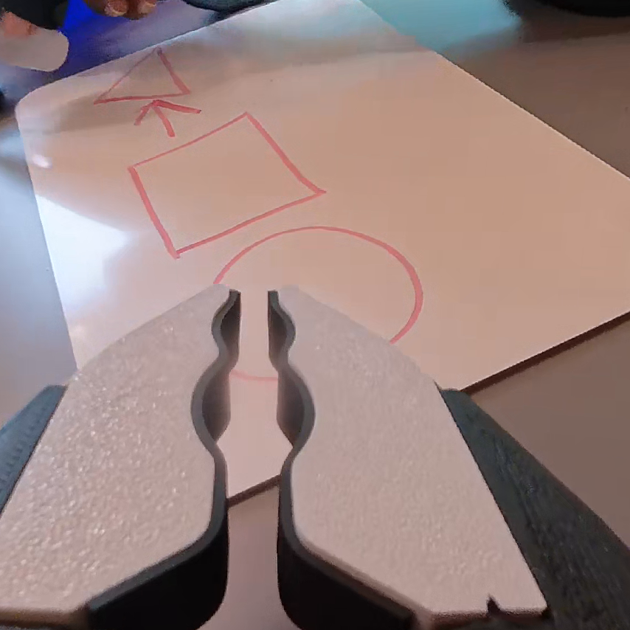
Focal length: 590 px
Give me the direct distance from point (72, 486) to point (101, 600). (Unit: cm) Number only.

2

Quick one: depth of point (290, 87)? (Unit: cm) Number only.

34

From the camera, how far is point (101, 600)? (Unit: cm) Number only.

6

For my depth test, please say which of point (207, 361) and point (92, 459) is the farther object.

point (207, 361)

